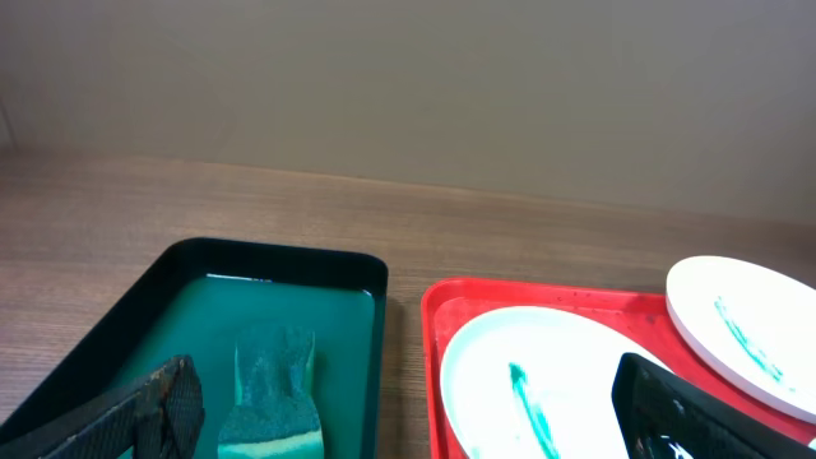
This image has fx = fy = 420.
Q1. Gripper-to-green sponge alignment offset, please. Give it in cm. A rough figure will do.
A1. 7 cm left and 12 cm down, roughly.

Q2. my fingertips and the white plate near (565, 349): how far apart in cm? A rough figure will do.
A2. roughly 28 cm

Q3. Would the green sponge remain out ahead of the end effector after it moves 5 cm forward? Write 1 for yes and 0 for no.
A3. 1

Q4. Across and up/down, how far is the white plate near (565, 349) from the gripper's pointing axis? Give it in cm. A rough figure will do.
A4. Move 13 cm right and 17 cm down.

